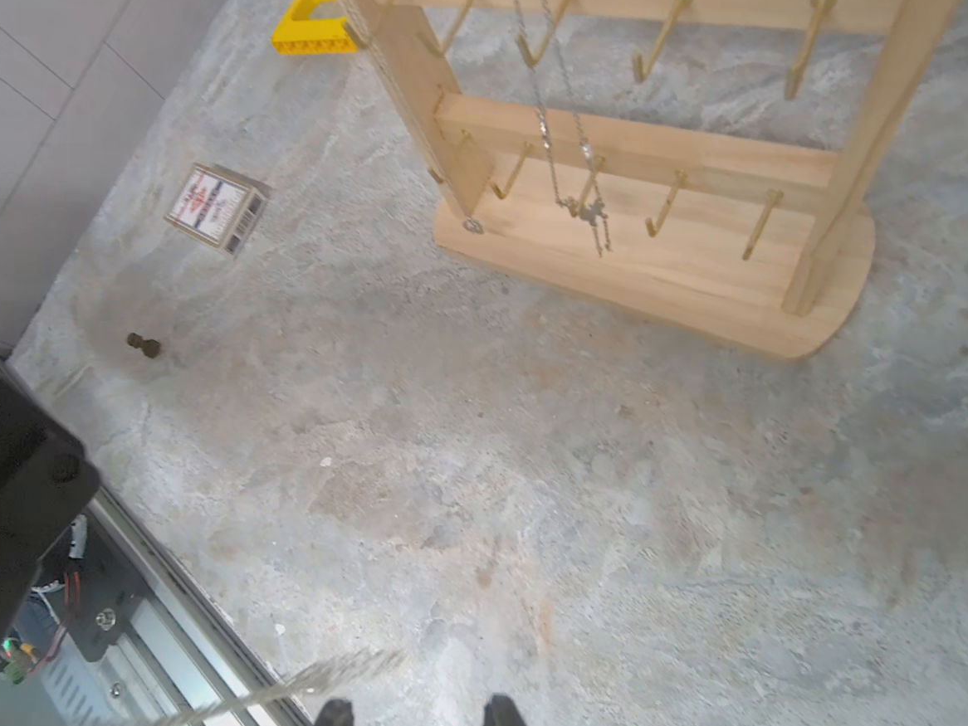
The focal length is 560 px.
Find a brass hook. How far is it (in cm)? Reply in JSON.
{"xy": [823, 2], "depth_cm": 15.9}
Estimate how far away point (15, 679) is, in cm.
46.5
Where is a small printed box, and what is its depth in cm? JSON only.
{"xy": [215, 209], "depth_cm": 50.4}
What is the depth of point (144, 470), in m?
0.48
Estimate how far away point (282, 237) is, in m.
0.49
